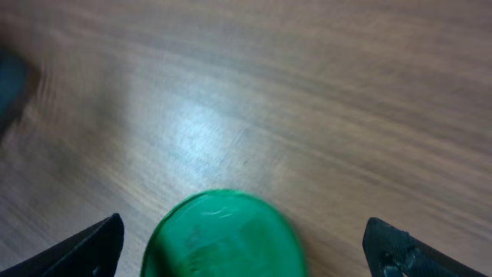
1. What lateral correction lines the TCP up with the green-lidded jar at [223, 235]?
Left 8 mm
